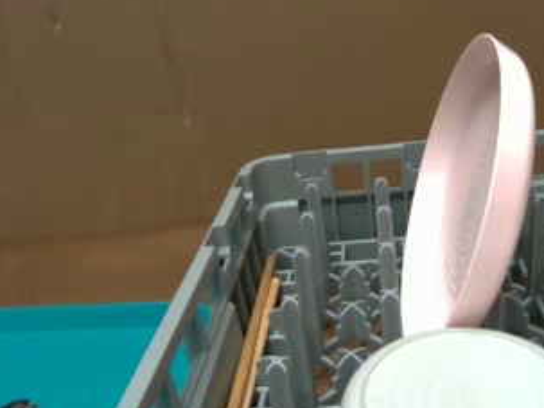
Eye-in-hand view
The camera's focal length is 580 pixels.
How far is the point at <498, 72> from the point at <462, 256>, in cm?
10.8cm
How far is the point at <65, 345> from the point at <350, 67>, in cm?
35.3cm
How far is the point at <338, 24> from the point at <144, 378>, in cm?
40.0cm
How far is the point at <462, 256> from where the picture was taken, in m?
0.340m
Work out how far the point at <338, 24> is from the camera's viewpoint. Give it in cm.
54.8cm
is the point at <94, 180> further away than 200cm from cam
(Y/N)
N
